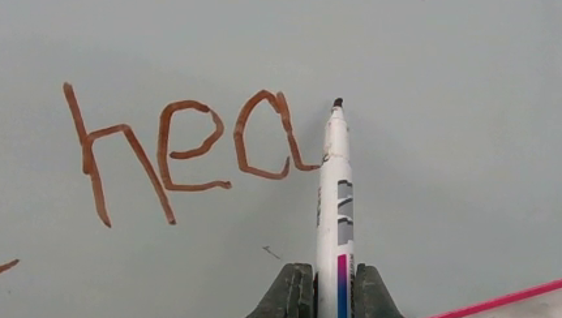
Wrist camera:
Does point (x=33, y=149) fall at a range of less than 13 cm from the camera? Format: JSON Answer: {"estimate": false}
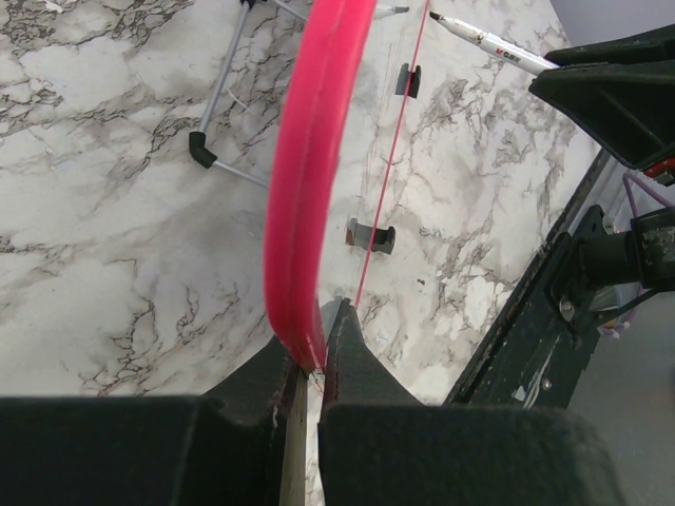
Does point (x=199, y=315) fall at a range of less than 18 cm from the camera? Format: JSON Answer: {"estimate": false}
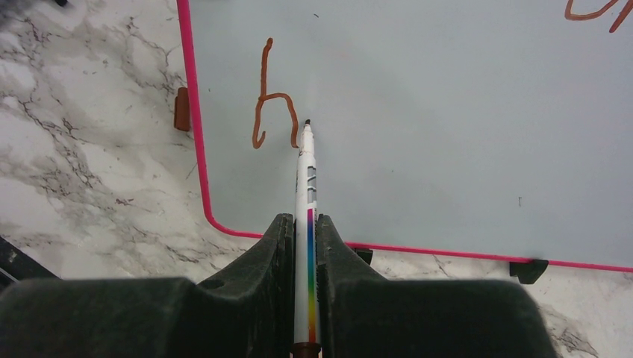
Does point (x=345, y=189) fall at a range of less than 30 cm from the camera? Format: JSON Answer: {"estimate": true}
